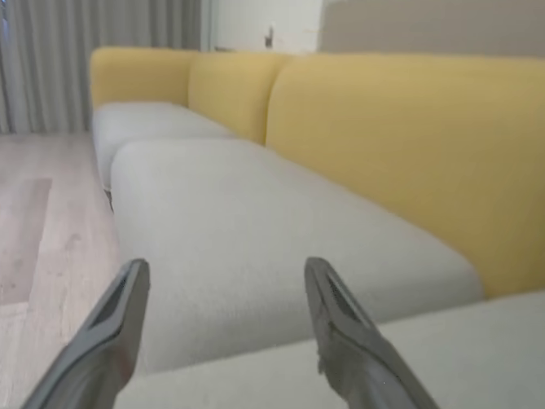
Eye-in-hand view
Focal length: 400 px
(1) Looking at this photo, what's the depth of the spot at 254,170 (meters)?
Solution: Around 1.067 m
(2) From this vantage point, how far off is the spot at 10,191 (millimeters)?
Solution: Around 1757 mm
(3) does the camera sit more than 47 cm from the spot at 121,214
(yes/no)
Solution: Yes
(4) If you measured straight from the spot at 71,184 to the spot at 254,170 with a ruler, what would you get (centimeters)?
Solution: Around 129.6 cm
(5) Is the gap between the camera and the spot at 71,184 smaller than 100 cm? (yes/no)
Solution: No
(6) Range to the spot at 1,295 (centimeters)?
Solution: Around 100.1 cm
